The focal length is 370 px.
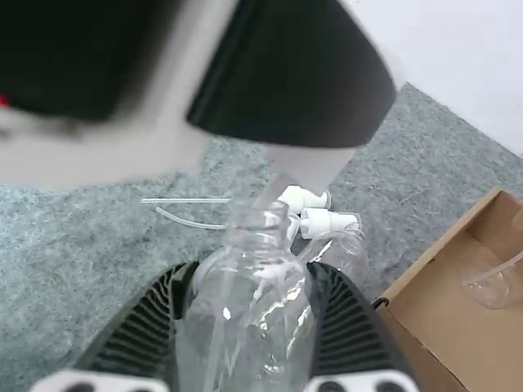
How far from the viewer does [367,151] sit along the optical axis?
1.202 feet

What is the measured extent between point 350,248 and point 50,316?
20.4cm

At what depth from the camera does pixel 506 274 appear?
11.61 inches

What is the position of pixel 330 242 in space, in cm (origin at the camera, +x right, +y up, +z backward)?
(4.7, -3.6, -28.3)

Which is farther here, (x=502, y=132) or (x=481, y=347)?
(x=502, y=132)

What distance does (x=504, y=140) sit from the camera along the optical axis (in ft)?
1.399

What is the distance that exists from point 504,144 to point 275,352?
1.401 ft

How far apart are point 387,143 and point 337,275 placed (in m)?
0.298

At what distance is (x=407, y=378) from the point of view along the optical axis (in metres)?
0.076

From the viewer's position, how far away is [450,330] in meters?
0.266

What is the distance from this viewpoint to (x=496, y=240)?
0.997 feet

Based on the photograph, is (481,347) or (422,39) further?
(422,39)

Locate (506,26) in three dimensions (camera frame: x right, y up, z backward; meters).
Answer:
(0.242, 0.175, -0.375)

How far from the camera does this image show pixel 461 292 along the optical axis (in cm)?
28.7

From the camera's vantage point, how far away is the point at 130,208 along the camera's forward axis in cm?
26.4

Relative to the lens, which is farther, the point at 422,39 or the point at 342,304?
the point at 422,39
